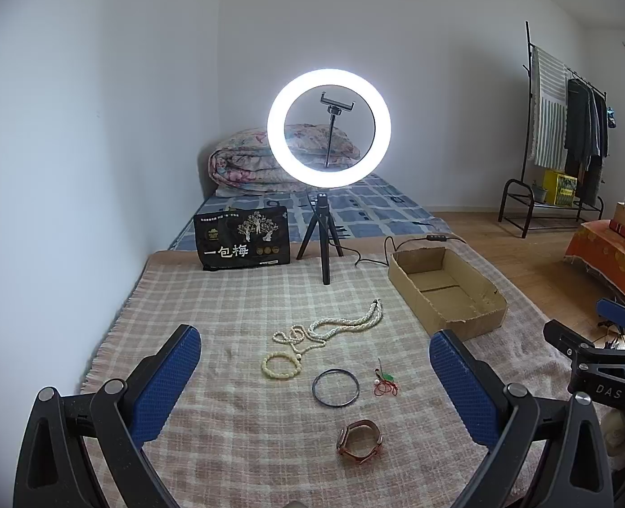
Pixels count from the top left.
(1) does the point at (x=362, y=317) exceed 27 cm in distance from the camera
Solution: yes
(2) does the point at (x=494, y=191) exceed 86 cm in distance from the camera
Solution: yes
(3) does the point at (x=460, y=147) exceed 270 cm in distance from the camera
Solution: no
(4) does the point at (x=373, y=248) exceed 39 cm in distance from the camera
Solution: yes
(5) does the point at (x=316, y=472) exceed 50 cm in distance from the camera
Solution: no
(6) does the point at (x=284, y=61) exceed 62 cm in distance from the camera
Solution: yes
